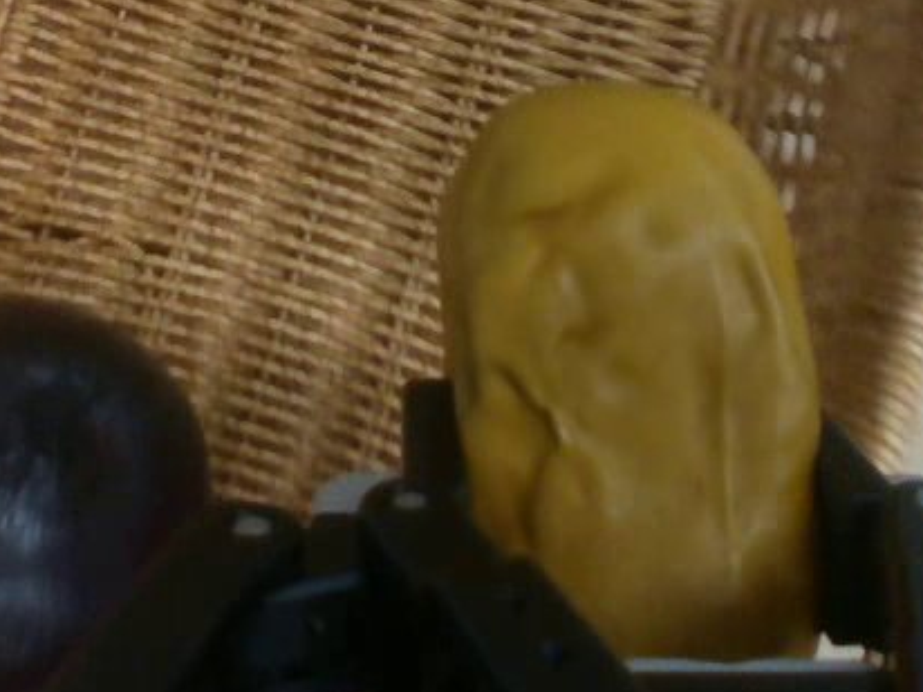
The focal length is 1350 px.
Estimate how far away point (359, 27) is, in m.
0.330
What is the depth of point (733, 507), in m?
0.148
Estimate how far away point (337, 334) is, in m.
0.317
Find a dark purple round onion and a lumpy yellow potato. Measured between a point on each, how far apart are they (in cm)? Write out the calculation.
Dark purple round onion: at (5, 500), depth ≈ 25.4 cm
Lumpy yellow potato: at (630, 366), depth ≈ 14.9 cm
Gap across the image ≈ 10.5 cm
Depth gap = 25.4 - 14.9 = 10.5 cm
Total distance = √(gap across the image² + depth gap²) = √(10.5² + 10.5²) = 14.8 cm
